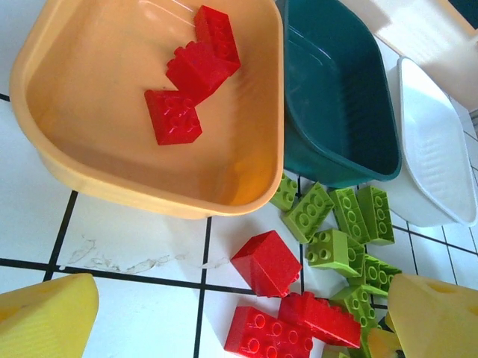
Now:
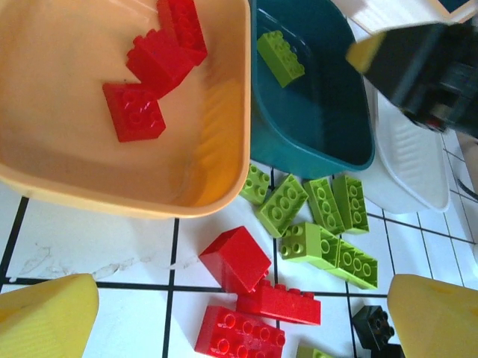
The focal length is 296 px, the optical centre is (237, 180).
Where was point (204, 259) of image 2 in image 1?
[234, 261]
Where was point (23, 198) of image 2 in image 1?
[73, 191]
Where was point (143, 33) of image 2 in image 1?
[182, 45]
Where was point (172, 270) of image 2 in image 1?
[204, 269]
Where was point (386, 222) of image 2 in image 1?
[411, 235]
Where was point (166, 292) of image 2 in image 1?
[198, 290]
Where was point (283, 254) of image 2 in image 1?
[309, 261]
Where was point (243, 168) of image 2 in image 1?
[277, 171]
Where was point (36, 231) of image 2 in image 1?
[82, 224]
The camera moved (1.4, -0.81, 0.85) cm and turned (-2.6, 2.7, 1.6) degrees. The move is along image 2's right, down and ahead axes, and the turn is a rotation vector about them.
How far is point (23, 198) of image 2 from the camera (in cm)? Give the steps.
In image 1: (73, 191)
Lens distortion: small
Without the rotation = (73, 191) rotated by (2.6, -2.7, -1.6) degrees = (55, 183)
Disparity in x = 55 - 23 = 32 px
Pixels from centre = 55 - 237 = -182 px
Depth = (focal length * move right - pixels from centre * move ahead) / disparity = (296 * 1.4 - (-182) * 0.85) / 32 = (414.4 - (-154.7)) / 32 = 569.1 / 32 = 17.8 cm
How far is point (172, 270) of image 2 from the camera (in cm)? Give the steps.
In image 1: (204, 269)
Lens distortion: small
Without the rotation = (204, 269) rotated by (2.6, -2.7, -1.6) degrees = (193, 256)
Disparity in x = 193 - 172 = 21 px
Pixels from centre = 193 - 237 = -44 px
Depth = (focal length * move right - pixels from centre * move ahead) / disparity = (296 * 1.4 - (-44) * 0.85) / 21 = (414.4 - (-37.4)) / 21 = 451.8 / 21 = 21.5 cm
